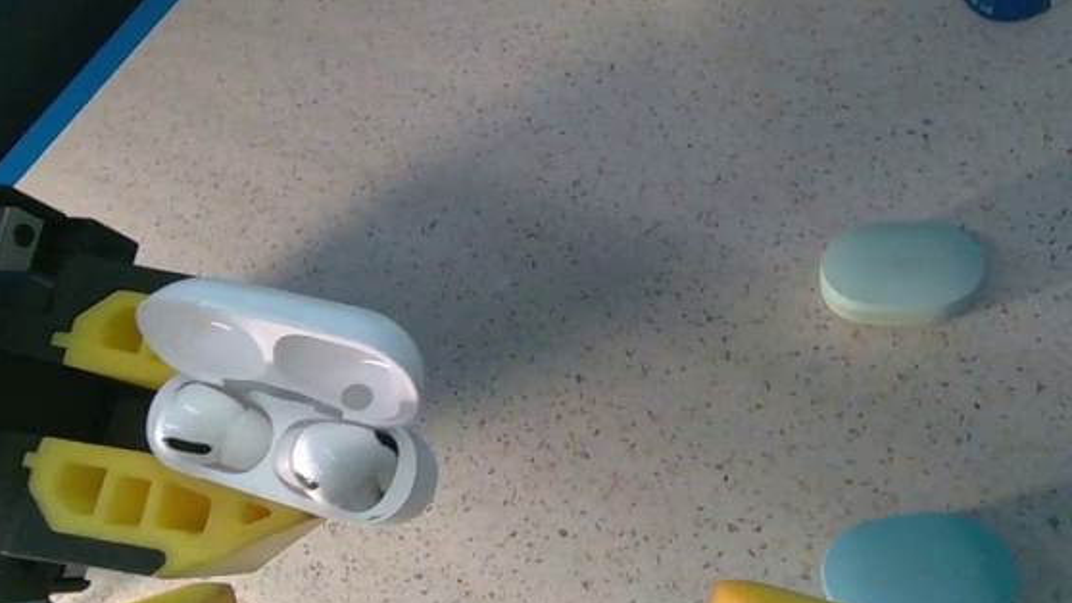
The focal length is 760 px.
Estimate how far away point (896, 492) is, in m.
0.29
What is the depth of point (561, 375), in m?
0.37
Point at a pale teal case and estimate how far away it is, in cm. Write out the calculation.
Position in the image: (901, 273)
Endpoints: (900, 222), (904, 326)
Size in the image = √((904 - 900)² + (326 - 222)²) = 104 px
Physical size ≈ 4.4 cm
Depth = focal length × physical size / size in the image = 760 × 4.4 / 104 = 32.2 cm
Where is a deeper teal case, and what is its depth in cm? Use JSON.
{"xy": [919, 573], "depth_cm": 25.6}
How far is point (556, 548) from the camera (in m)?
0.33
